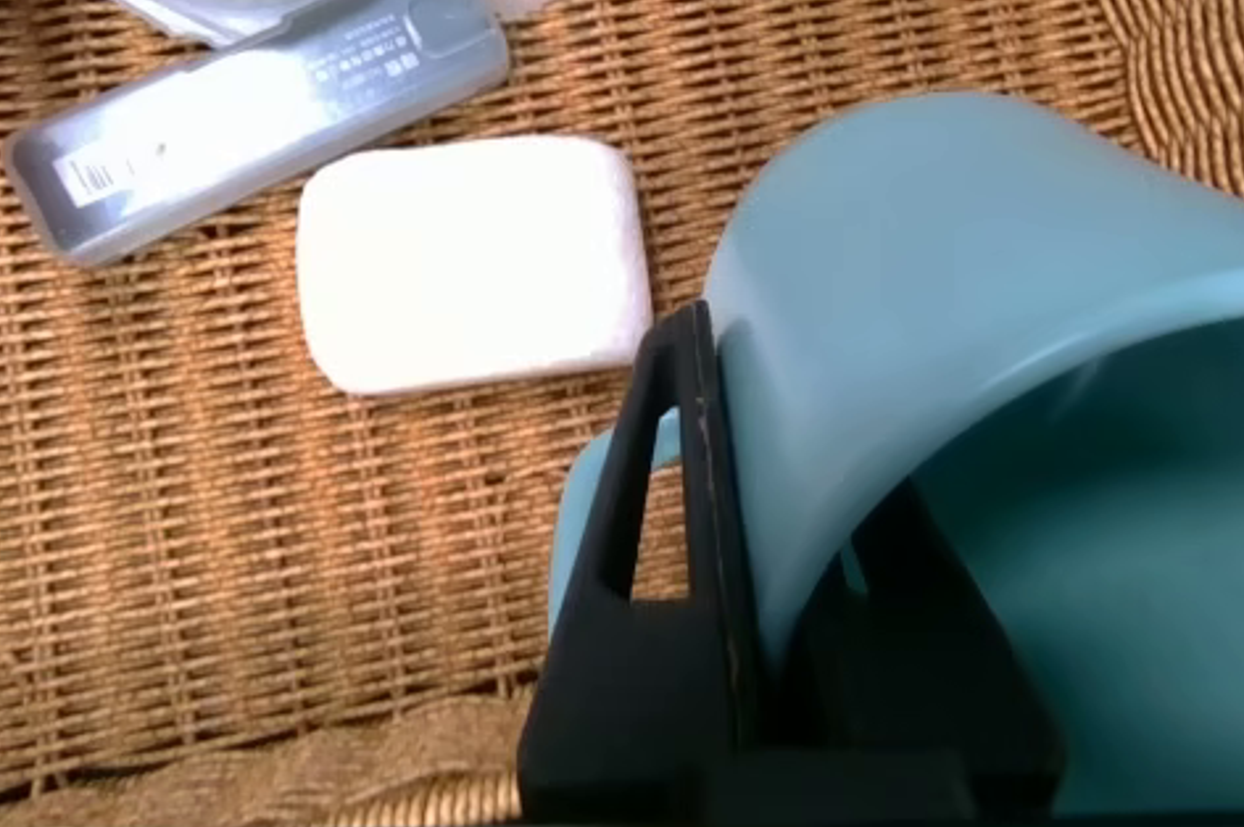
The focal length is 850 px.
longest side of the grey packet	12.7 cm.
object width the white soap bar	5.9 cm.
required jaw opening for the grey packet	3.6 cm.
the white soap bar len	8.3 cm.
